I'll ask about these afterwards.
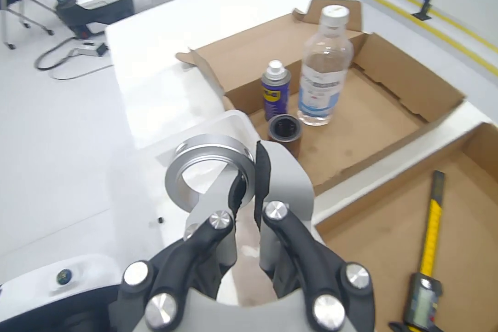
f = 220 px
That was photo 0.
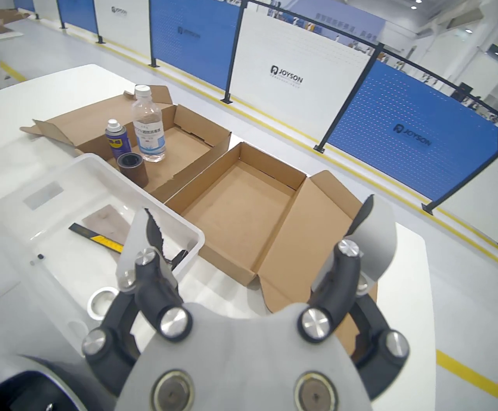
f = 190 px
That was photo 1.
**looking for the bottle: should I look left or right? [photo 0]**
right

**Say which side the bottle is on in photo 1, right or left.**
left

